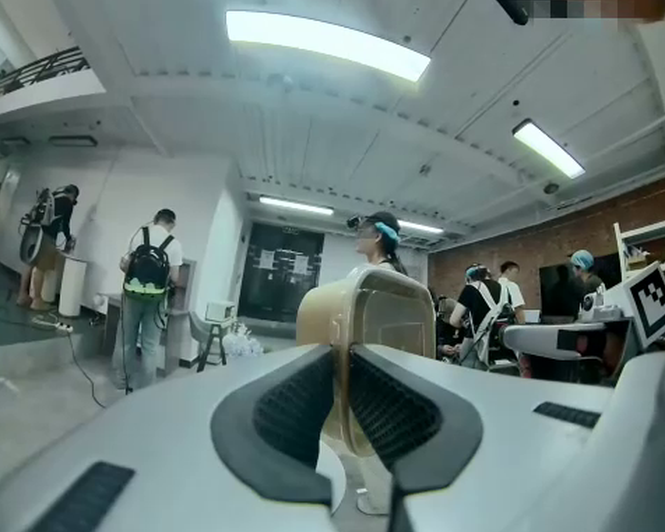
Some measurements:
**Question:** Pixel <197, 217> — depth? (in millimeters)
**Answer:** about 2574 mm

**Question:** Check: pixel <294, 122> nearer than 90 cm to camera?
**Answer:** no

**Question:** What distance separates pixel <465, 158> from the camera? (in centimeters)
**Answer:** about 206.8 cm

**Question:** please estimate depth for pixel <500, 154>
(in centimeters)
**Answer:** about 205.8 cm

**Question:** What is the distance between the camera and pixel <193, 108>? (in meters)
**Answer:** about 1.853 m

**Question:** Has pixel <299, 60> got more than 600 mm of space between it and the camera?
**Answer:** yes

